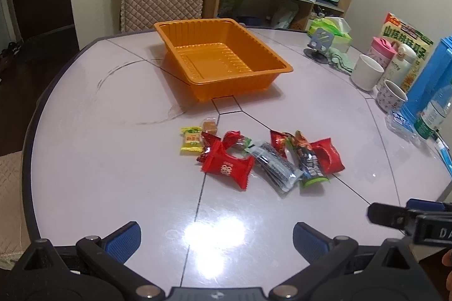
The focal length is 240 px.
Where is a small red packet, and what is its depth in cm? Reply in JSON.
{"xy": [218, 163], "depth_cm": 32.4}
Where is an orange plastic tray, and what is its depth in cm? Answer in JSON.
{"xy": [220, 58], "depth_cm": 52.1}
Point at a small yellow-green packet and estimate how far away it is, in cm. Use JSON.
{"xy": [192, 142], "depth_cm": 35.1}
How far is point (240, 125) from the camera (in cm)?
40.4
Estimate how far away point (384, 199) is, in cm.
36.0
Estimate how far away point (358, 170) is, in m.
0.389
